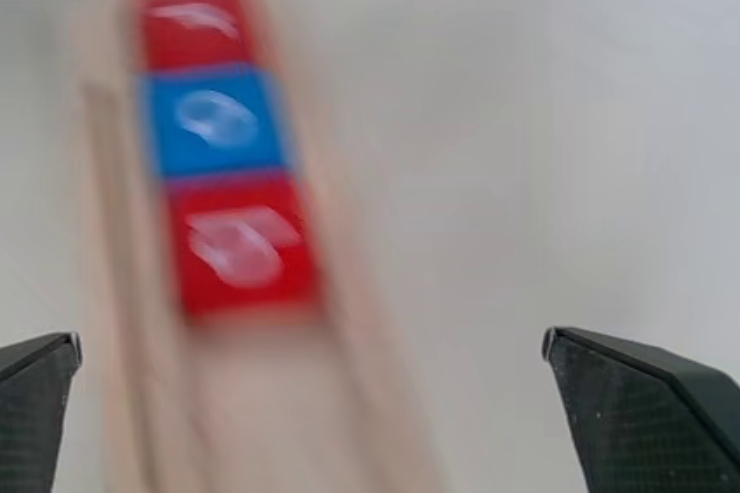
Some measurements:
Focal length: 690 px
Is the blue block at (213, 115) broader than 1.3 centimetres?
A. Yes
B. No
A

I'm curious, is the red block at (241, 236) wider than 6.9 centimetres?
A. No
B. Yes
A

Along the camera's axes, how far is it from the blue block at (213, 115) to the red block at (241, 236) in each of left/right, up/down and forward/back?
A. right 0.7 centimetres, then up 2.9 centimetres, then back 1.2 centimetres
B. right 0.7 centimetres, then down 2.9 centimetres, then back 1.2 centimetres
B

